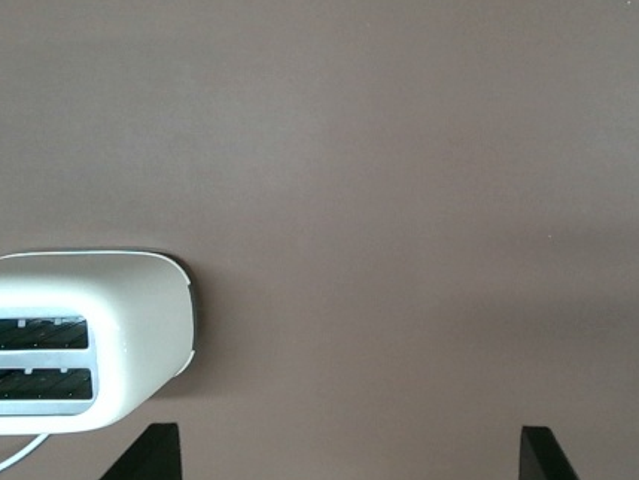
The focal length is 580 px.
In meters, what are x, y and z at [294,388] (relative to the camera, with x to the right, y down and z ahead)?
(-0.025, 0.155, 0.608)

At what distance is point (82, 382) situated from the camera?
0.49 metres

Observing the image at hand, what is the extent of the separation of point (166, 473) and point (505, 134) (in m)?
0.50

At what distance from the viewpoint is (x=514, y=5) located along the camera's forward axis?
0.55 m

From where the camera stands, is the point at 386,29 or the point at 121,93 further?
the point at 121,93

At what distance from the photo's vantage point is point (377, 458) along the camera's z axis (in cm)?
60.3

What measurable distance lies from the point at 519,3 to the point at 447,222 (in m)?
0.23

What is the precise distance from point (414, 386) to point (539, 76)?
1.111 ft

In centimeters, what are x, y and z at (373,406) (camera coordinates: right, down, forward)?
(5.6, 17.3, 59.9)

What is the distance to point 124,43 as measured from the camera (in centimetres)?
59.9

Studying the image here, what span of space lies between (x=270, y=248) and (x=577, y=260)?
1.026 feet

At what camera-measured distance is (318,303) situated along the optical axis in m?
0.60

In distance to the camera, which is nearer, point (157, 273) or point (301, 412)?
point (157, 273)

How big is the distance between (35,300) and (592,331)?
50.7 cm

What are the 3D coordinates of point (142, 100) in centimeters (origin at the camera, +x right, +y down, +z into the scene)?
(-17.6, -14.0, 60.2)

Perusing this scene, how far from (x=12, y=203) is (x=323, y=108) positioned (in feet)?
1.10

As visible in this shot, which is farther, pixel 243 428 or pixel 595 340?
pixel 243 428

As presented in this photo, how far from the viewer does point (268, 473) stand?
0.62 metres

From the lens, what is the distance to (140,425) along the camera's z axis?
0.63 metres

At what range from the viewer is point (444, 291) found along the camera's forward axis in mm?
580

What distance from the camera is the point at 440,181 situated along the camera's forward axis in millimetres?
571
